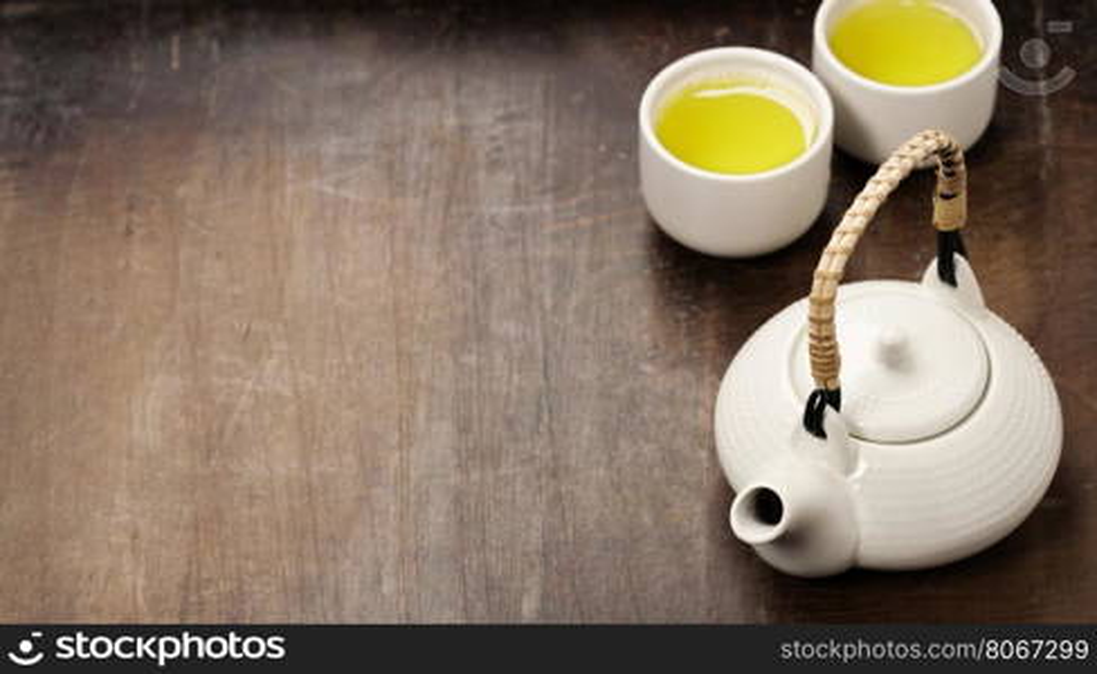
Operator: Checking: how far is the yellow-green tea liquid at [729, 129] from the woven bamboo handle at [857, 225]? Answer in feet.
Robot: Just about 0.7 feet.
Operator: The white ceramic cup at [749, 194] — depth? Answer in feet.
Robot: Close to 4.0 feet.
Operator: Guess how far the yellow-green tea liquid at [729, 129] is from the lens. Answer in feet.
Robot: 4.1 feet or so.
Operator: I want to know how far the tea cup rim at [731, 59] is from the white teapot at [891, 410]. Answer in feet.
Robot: Best guess: 0.7 feet.
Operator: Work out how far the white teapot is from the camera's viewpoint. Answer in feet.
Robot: 3.6 feet or so.
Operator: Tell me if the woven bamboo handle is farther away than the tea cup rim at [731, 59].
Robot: no
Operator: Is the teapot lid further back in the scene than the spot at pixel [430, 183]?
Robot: no
